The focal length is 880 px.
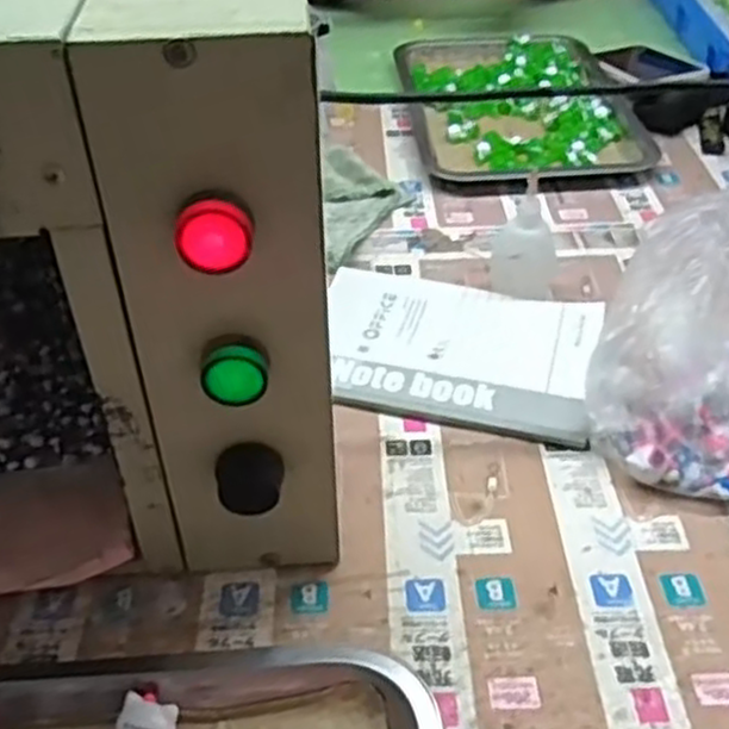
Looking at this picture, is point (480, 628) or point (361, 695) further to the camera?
point (480, 628)

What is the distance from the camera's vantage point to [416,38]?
988 millimetres

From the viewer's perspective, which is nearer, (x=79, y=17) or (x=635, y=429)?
(x=79, y=17)

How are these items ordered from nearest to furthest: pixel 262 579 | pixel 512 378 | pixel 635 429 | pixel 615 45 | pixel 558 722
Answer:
pixel 558 722, pixel 262 579, pixel 635 429, pixel 512 378, pixel 615 45

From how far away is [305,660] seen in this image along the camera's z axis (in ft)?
1.304

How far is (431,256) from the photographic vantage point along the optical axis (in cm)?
68.2

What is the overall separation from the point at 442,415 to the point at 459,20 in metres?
0.650

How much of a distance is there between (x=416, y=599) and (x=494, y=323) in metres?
0.229

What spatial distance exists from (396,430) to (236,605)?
0.152 meters

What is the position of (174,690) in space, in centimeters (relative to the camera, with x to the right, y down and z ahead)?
(-8.7, 14.9, 39.9)

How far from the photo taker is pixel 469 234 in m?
0.697

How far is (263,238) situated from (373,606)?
20.7 centimetres

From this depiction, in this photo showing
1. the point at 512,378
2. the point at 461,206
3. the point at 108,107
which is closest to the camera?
the point at 108,107

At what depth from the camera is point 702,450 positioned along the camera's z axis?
0.504m

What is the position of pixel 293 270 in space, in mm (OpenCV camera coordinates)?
(-28, -37, 343)

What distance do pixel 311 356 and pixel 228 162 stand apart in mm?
95

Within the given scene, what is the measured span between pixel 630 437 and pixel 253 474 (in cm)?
23.2

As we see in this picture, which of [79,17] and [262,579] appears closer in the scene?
[79,17]

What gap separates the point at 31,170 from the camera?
309 mm

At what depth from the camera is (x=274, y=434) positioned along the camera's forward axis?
1.316 feet

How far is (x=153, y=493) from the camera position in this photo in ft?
1.374

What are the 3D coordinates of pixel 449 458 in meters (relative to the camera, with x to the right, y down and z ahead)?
(0.050, 0.055, 0.520)

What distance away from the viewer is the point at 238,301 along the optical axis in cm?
35.3
